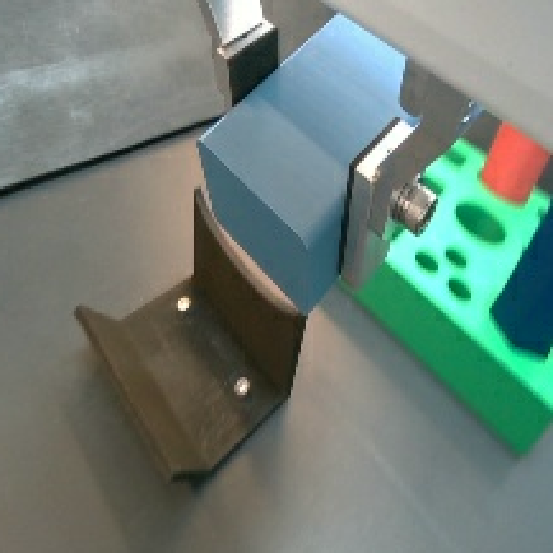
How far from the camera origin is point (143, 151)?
0.46 m

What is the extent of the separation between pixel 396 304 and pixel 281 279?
0.23 m

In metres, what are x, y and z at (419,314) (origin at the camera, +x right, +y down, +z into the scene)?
(0.120, 0.024, 0.330)

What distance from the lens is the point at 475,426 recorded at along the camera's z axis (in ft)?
1.03

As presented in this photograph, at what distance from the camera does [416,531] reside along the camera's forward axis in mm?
262

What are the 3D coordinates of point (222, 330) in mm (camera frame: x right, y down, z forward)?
(-43, 33, 324)

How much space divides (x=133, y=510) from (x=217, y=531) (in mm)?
53

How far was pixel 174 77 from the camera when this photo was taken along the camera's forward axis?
48.4 centimetres

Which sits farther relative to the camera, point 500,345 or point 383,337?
point 383,337

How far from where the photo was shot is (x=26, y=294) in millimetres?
324

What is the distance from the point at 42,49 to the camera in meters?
0.41

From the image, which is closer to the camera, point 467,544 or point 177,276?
point 467,544

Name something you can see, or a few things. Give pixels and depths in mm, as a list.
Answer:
- dark notched fixture (197, 363): 303 mm

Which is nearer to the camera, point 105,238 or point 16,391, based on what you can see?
point 16,391

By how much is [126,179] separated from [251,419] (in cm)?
25.2

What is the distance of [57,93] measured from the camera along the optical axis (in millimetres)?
409

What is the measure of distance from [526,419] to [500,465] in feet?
0.11

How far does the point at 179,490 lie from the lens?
0.26 meters
